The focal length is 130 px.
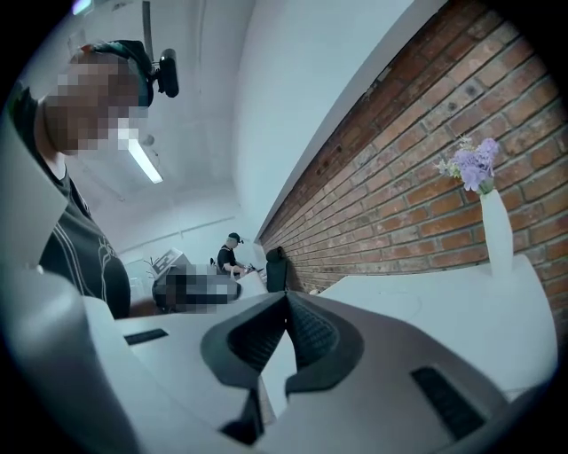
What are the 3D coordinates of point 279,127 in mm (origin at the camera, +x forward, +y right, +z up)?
(717, -39, 611)

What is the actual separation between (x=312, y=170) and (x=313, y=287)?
3.372ft

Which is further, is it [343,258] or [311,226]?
[311,226]

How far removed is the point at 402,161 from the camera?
348mm

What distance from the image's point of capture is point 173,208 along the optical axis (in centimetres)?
250.5

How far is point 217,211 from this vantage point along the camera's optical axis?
2872mm

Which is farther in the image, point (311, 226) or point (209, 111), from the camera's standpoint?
point (209, 111)

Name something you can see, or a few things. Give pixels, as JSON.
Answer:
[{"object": "person", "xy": [232, 253]}]

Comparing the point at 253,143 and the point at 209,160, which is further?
the point at 209,160

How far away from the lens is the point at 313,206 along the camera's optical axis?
89.4 centimetres

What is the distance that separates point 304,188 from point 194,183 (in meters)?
3.026

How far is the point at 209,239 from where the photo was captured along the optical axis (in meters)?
2.638

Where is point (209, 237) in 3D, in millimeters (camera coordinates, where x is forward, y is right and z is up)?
(2649, -1648, -247)

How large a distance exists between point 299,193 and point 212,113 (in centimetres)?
190.0

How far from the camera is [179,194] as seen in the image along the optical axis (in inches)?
103.67

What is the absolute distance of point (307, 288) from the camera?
4.367 ft

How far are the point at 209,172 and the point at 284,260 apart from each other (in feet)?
8.467

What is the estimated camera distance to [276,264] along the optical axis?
5.337 feet
